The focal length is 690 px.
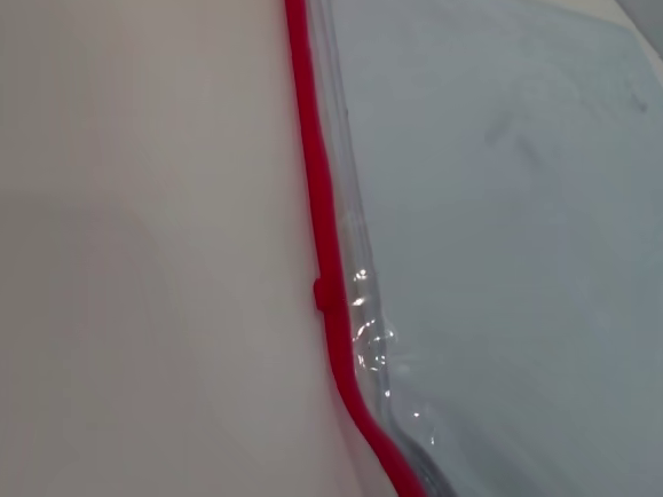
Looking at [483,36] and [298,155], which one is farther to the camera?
[483,36]

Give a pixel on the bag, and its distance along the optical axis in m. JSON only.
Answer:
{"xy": [526, 270], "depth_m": 0.275}

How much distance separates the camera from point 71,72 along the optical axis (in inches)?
9.77

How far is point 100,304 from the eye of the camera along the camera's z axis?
20.6 centimetres

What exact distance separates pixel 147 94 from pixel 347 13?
0.114 m

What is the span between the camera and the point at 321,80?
292 millimetres

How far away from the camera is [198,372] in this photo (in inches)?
8.05

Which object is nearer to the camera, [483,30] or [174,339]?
[174,339]

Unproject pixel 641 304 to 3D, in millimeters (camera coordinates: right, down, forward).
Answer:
(130, 23, 289)

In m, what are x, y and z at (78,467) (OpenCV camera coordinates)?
(-0.064, 0.056, 0.179)

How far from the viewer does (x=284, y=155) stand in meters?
0.263

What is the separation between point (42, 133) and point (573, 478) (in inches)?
8.19

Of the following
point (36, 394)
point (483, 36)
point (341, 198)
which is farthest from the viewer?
point (483, 36)

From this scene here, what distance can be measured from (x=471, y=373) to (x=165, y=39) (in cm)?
17.1

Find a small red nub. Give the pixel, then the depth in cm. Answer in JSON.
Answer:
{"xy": [317, 293], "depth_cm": 23.3}

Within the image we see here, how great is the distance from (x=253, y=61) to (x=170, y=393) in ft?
0.480

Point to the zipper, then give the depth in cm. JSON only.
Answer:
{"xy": [321, 212], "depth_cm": 25.3}

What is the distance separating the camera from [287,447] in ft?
0.663

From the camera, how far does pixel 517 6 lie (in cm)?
38.3

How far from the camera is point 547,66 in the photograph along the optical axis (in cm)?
36.1
